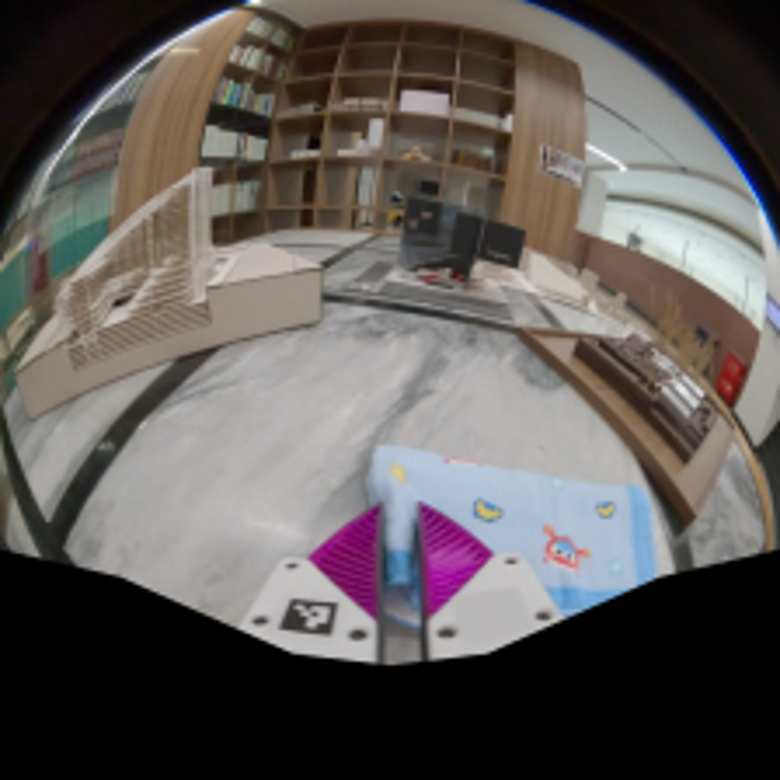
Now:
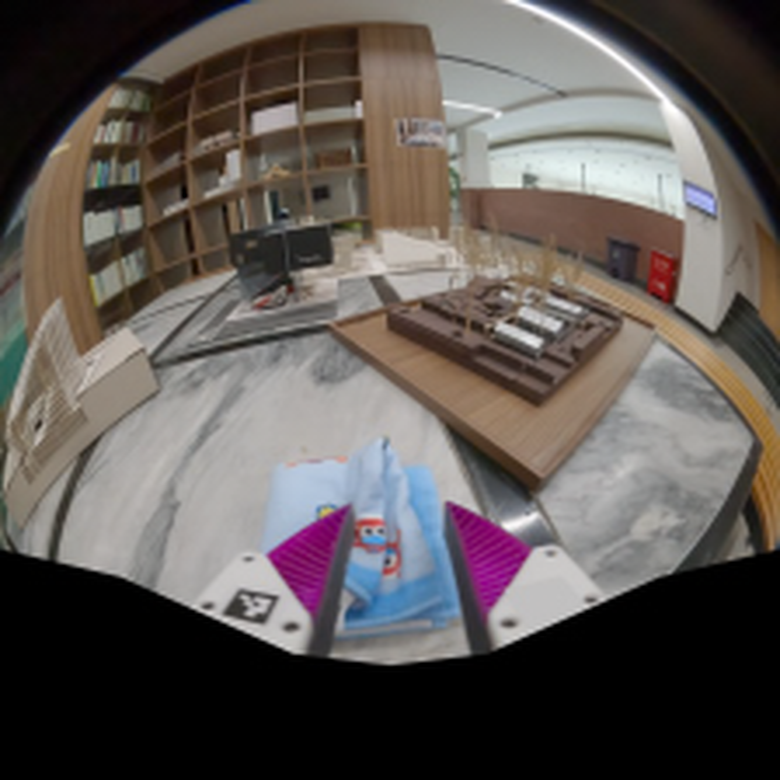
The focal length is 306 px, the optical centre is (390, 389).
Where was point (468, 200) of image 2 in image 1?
[576, 242]
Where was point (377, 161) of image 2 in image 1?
[516, 179]
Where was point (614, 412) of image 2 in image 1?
[716, 485]
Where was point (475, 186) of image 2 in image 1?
[585, 230]
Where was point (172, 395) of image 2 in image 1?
[341, 334]
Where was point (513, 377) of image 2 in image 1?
[676, 436]
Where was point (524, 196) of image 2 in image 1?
[628, 256]
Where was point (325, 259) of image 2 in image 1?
[511, 261]
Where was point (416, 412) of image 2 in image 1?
[618, 442]
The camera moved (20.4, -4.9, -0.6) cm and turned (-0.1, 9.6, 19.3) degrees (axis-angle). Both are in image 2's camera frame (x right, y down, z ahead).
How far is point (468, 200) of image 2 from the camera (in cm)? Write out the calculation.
In image 1: (576, 242)
Lens distortion: too large to triangulate
Depth ≈ 576.6 cm
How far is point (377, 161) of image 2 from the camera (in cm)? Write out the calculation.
In image 1: (516, 179)
Lens distortion: too large to triangulate
Depth ≈ 207.9 cm
